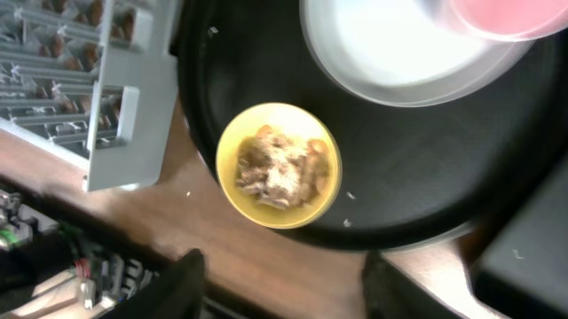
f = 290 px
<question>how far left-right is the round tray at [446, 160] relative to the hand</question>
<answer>15.8 cm to the right, more or less.</answer>
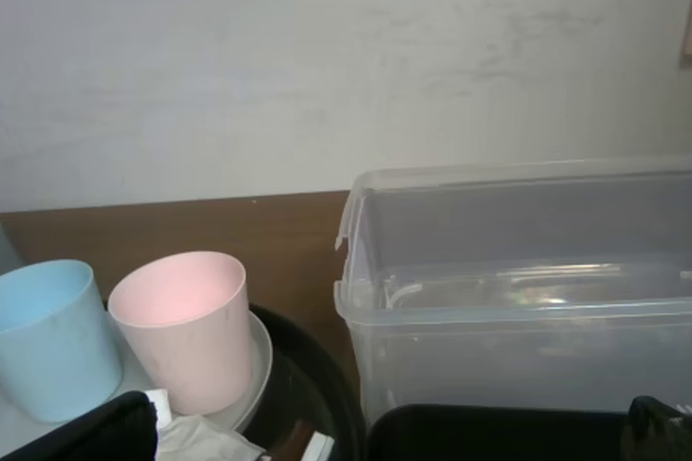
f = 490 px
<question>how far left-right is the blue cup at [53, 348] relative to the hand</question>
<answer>18.8 cm to the left, more or less.</answer>
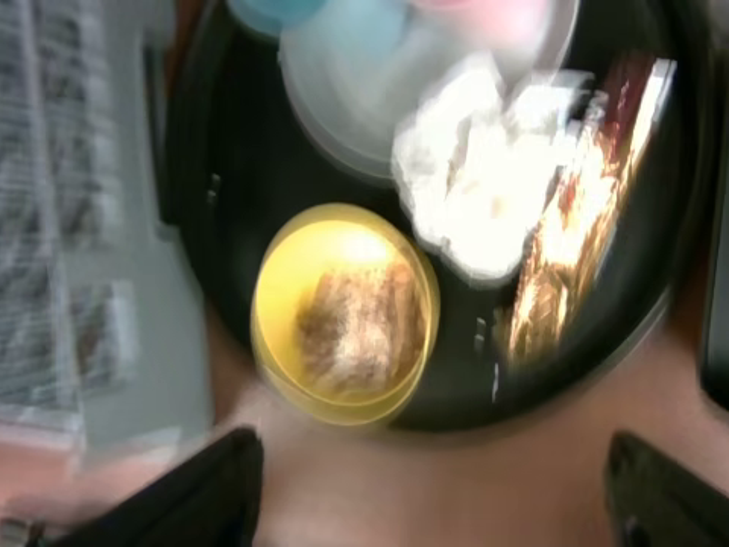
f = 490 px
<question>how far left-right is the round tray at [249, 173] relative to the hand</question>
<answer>13.9 cm to the left, more or less.</answer>
